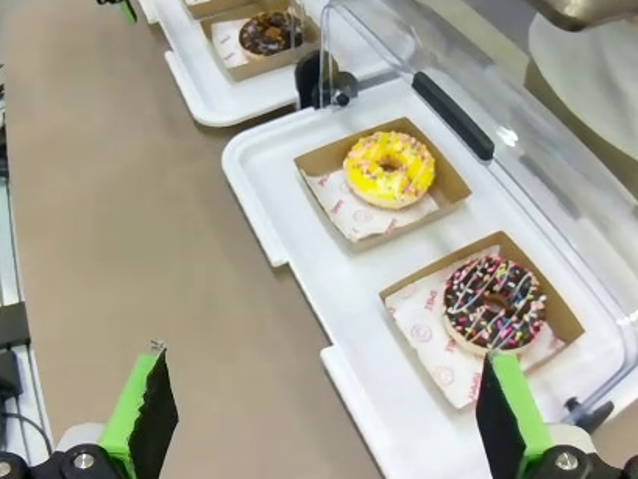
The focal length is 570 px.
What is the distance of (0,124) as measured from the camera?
871 millimetres

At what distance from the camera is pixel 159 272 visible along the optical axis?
55.5 centimetres

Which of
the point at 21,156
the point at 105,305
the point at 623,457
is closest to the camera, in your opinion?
the point at 623,457

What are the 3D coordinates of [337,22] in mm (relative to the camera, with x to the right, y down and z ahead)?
(21, -228, 567)

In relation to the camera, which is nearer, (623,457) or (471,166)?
(623,457)

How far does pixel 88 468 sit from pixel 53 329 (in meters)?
0.483

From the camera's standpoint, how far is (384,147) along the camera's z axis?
23.33 inches

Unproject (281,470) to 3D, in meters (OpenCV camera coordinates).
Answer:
(-0.030, 0.191, 0.442)

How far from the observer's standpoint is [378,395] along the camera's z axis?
47.0 cm

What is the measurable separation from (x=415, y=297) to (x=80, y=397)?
325mm

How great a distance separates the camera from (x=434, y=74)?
415 millimetres

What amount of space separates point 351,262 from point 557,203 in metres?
0.234

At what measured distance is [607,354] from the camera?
1.517ft

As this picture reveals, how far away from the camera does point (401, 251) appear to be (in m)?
0.547

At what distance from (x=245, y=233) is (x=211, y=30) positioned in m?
0.364

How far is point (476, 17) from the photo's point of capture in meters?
2.138

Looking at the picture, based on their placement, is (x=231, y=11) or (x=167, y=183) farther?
(x=231, y=11)

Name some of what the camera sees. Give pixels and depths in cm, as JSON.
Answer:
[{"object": "desk", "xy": [136, 206], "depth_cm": 60.4}, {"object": "yellow donut", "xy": [389, 167], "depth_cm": 59.3}]
